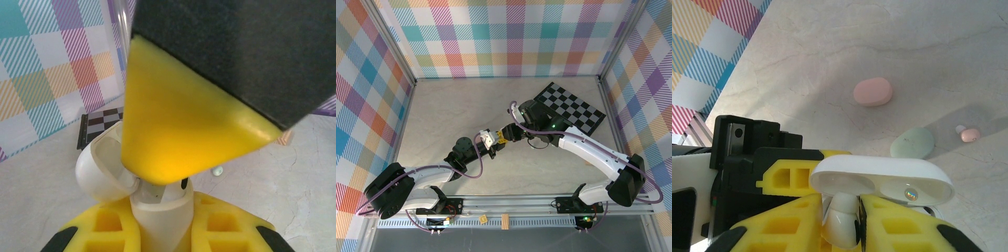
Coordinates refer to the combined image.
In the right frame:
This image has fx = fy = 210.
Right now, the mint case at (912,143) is 202mm from the gripper tips.
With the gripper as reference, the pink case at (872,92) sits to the right.
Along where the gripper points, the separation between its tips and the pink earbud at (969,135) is 156mm.
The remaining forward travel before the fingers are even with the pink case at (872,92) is 240mm.
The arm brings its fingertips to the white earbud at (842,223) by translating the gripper 1mm right, 3mm down and 8mm back.
